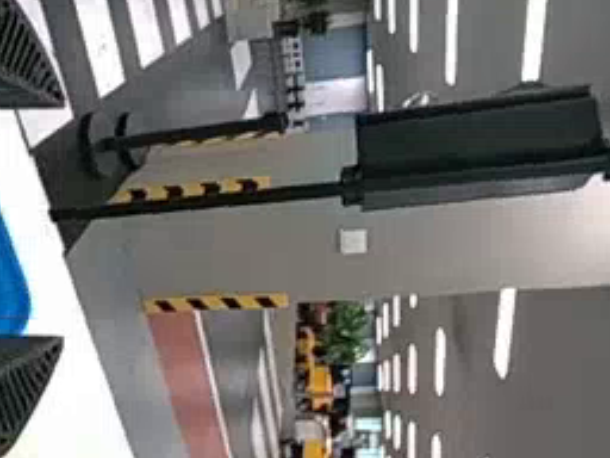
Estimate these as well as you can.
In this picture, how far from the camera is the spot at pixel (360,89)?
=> 12.76 meters
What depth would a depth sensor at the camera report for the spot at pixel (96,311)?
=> 2.23 meters
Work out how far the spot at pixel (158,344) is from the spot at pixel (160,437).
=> 0.54 meters
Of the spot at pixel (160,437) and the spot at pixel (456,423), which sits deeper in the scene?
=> the spot at pixel (456,423)
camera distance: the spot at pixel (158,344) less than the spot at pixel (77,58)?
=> no
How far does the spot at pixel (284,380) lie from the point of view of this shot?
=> 8.69 meters
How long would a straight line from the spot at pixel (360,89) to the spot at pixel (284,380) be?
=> 7.39 meters
